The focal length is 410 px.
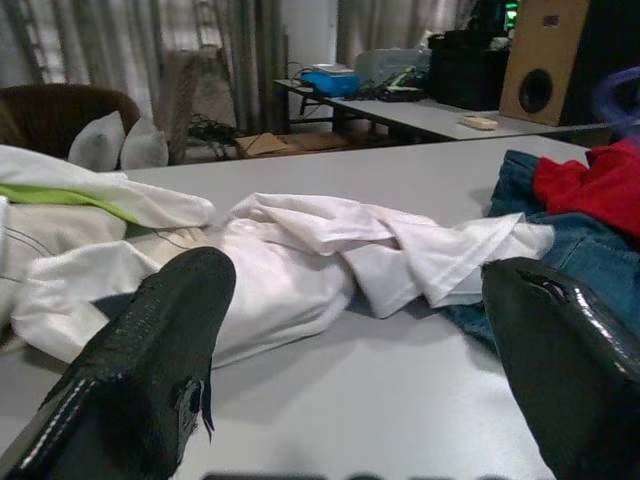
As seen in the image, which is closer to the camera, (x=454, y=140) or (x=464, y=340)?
(x=464, y=340)

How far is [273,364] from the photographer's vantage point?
283 millimetres

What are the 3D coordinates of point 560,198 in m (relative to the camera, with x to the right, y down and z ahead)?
(0.248, -0.047, 0.427)

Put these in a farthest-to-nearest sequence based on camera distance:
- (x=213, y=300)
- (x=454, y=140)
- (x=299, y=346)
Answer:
1. (x=454, y=140)
2. (x=299, y=346)
3. (x=213, y=300)

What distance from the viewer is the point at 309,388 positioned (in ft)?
0.868

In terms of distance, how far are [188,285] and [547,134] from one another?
1.132 m

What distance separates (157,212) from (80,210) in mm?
79

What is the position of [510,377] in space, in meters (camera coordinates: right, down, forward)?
(0.041, 0.029, 0.089)

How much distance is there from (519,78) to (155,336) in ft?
4.283

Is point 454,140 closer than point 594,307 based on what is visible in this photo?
No

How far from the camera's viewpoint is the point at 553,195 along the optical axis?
1.522 ft

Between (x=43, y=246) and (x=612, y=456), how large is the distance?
35.2 cm

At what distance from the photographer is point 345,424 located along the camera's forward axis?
0.241 m

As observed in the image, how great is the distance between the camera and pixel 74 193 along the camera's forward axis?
366 mm

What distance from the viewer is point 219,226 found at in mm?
481

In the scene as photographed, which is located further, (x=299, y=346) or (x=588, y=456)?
(x=299, y=346)

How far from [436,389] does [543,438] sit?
0.649ft

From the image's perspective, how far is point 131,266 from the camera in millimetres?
313

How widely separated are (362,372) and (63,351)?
0.193 meters

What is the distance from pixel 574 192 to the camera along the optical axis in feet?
1.394

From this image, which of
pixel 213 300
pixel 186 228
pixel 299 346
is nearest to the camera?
pixel 213 300

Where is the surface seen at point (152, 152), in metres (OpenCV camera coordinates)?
(-0.547, -0.288, 1.281)

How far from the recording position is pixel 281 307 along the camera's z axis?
27.3 centimetres
